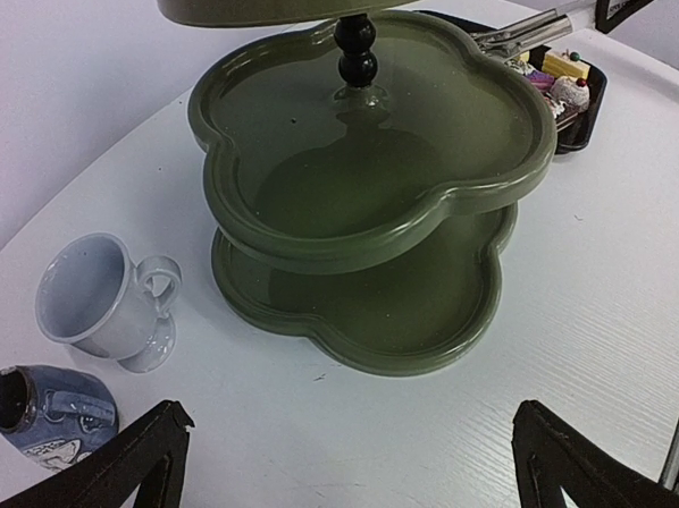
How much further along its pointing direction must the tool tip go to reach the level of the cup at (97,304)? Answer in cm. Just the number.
15.0

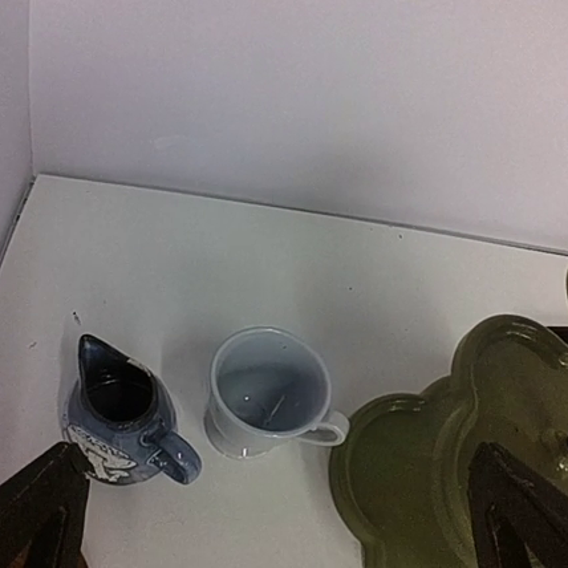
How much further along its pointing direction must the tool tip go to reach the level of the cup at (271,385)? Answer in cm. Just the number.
20.8

